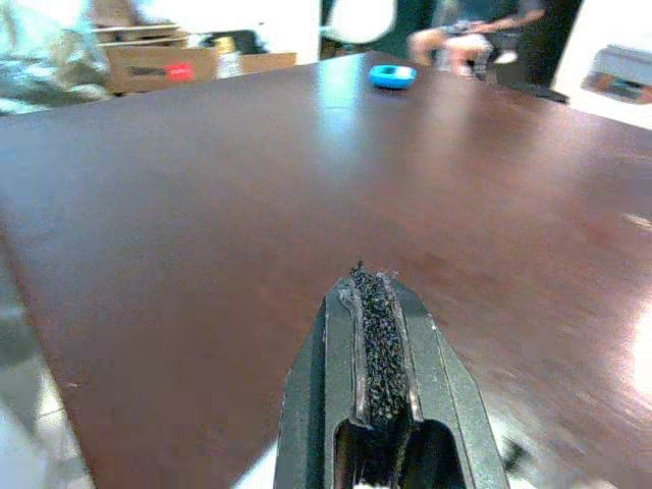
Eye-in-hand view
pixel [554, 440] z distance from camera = 18 centimetres
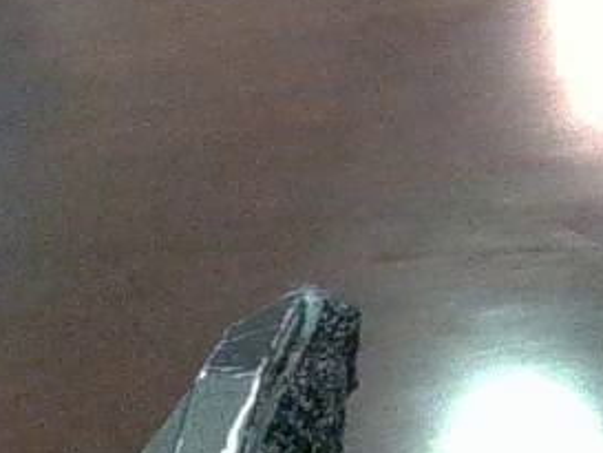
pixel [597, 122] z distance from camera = 29 centimetres
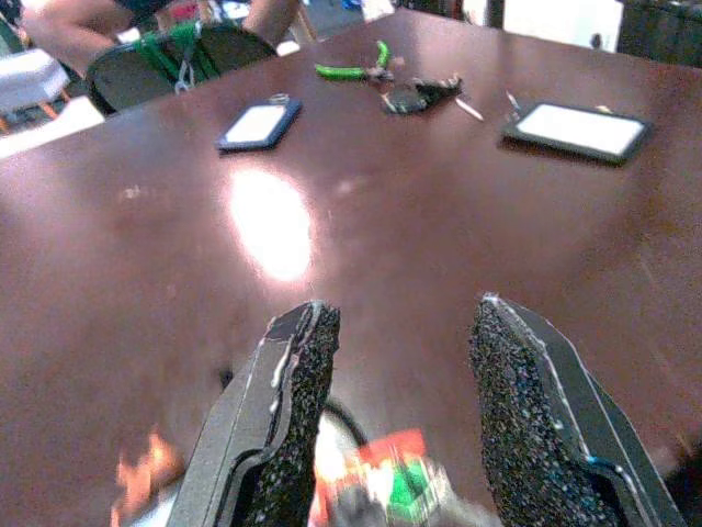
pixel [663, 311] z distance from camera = 22 centimetres
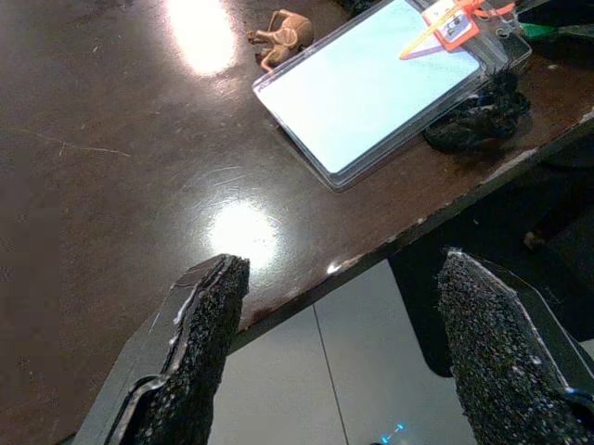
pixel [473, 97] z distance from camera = 16 centimetres
